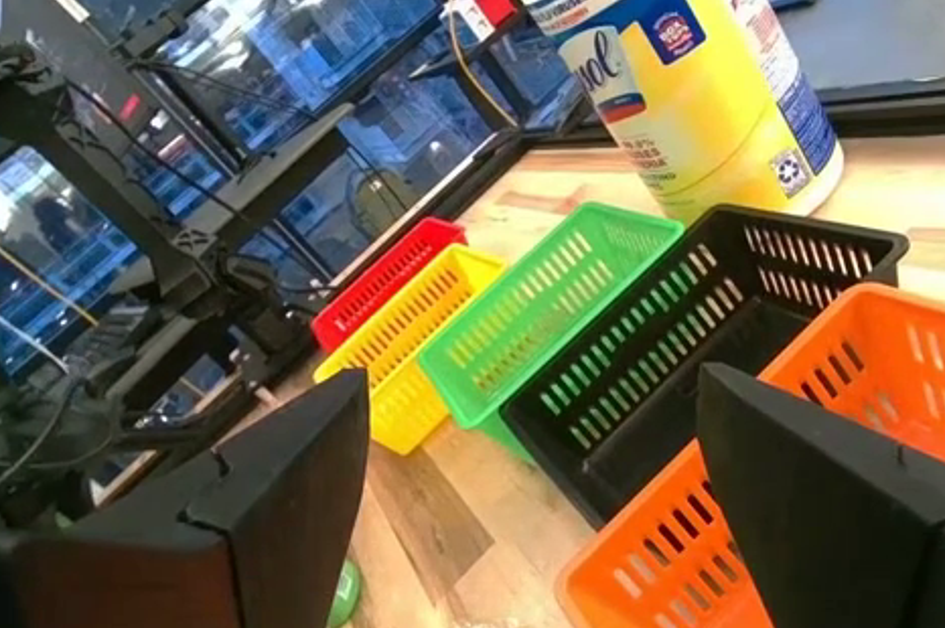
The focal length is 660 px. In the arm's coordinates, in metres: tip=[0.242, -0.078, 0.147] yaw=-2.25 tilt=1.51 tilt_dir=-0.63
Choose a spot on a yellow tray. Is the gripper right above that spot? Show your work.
Yellow tray: at (408, 408)
Going straight down, the gripper lands: below the picture
Error right in the picture ≈ -0.169 m
Error up in the picture ≈ 0.267 m
Picture right, in the arm's axes = (cos(yaw), sin(yaw)) = (cos(-2.25), sin(-2.25)) = (-0.628, -0.778)
Picture up, in the arm's axes = (-sin(yaw), cos(yaw)) = (0.778, -0.628)
Move = error right · picture right + error up · picture up = -0.169 · (-0.628, -0.778) + 0.267 · (0.778, -0.628) = (0.314, -0.036) m
Target = tip + move = (0.242, -0.078) + (0.314, -0.036) = (0.556, -0.114) m
Length of the move = √(0.314² + (-0.036)²) = 0.316 m
Lined up (within 0.02 m)? 0.316 ≥ 0.02, so no
